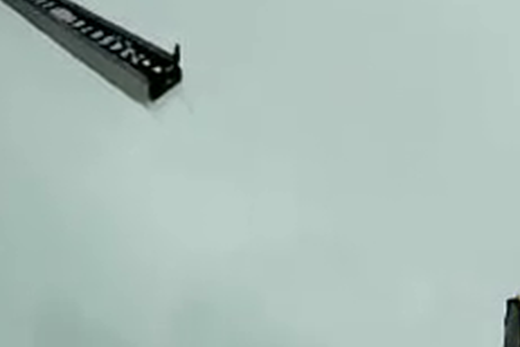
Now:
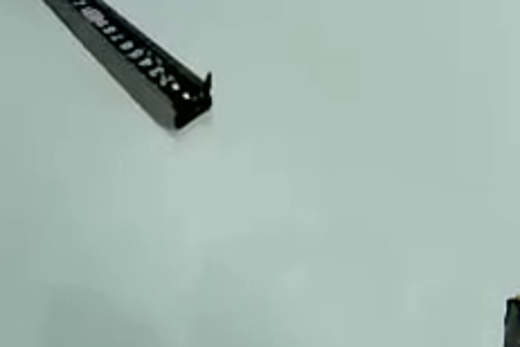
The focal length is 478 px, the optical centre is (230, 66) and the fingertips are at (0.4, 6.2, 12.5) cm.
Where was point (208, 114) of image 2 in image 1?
[180, 86]
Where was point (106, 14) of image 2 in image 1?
[75, 11]
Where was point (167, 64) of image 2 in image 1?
[137, 45]
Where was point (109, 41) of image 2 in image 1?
[79, 33]
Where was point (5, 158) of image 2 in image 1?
out of view
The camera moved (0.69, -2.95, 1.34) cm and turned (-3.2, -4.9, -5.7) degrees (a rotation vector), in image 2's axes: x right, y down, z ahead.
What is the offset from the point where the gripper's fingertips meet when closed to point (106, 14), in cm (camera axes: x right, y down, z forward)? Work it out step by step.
In image 1: (75, 11)
Lens distortion: small
Without the rotation = (75, 11) rotated by (3.2, 4.9, 5.7) degrees = (125, -28)
Shift in y = -28 - 14 = -42 px
Pixels from centre = -28 - 66 = -94 px
Depth = (focal length * move down - pixels from centre * move ahead) / shift = (478 * (-2.95) - (-94) * 1.34) / (-42) = (-1410.1 - (-125.96)) / (-42) = -1284.14 / (-42) = 30.6 cm
Right of the camera: about -8.1 cm
Down from the camera: about -3.4 cm
Offset = (right, down, depth) - fingertips = (-8.1, -3.4, 30.6) - (0.4, 6.2, 12.5) = (-8.5, -9.6, 18.1) cm
Between the fingers? no
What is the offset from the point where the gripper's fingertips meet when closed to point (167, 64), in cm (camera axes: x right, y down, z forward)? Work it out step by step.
In image 1: (137, 45)
Lens distortion: small
Without the rotation = (137, 45) rotated by (3.2, 4.9, 5.7) degrees = (182, 12)
Shift in y = 12 - 64 = -52 px
Pixels from centre = 12 - 66 = -54 px
Depth = (focal length * move down - pixels from centre * move ahead) / shift = (478 * (-2.95) - (-54) * 1.34) / (-52) = (-1410.1 - (-72.36)) / (-52) = -1337.74 / (-52) = 25.7 cm
Right of the camera = (x - centre x) * depth / focal length = (167 - 230) * 25.7 / 478 = -3.4 cm
Down from the camera = (y - centre y) * depth / focal length = (64 - 66) * 25.7 / 478 = -0.1 cm
Offset = (right, down, depth) - fingertips = (-3.4, -0.1, 25.7) - (0.4, 6.2, 12.5) = (-3.8, -6.3, 13.2) cm
Between the fingers? no
